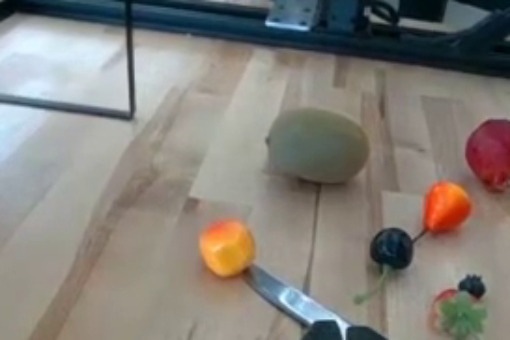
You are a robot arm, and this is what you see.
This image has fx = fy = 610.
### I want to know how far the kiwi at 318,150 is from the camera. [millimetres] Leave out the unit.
414

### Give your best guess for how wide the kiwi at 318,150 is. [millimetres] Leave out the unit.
70

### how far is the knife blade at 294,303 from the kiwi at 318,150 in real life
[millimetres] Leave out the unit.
132

